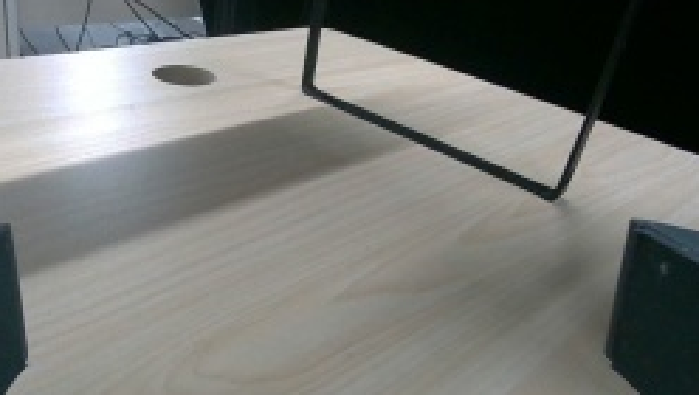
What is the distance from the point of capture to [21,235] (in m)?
0.234

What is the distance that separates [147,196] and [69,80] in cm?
17.5

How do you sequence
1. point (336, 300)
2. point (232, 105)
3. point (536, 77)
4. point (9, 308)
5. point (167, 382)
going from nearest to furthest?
point (9, 308), point (167, 382), point (336, 300), point (232, 105), point (536, 77)

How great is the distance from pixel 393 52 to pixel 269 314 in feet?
1.495

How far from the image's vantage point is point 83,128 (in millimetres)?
336

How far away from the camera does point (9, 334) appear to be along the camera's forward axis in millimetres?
85

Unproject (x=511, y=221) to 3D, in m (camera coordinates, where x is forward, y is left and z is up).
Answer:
(0.326, -0.081, -0.012)

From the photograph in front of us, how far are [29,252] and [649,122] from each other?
104.3 centimetres

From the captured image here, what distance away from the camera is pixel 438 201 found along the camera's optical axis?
331 mm

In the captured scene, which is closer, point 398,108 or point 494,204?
point 494,204

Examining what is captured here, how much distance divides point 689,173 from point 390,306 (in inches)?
11.50

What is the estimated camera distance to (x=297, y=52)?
566 mm

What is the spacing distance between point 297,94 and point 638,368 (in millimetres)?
385

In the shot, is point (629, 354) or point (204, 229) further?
point (204, 229)

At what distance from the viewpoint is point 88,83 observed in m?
0.403

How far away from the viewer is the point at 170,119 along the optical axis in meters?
0.369

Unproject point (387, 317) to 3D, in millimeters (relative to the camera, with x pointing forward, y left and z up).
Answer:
(232, -13, -45)

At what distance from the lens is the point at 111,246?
238 millimetres

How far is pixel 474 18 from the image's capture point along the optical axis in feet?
3.624

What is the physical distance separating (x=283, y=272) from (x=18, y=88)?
0.250 meters

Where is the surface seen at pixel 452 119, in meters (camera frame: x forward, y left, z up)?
(0.462, -0.073, 0.057)

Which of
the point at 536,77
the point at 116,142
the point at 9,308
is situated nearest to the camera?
the point at 9,308

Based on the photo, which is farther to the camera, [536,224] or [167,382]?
[536,224]
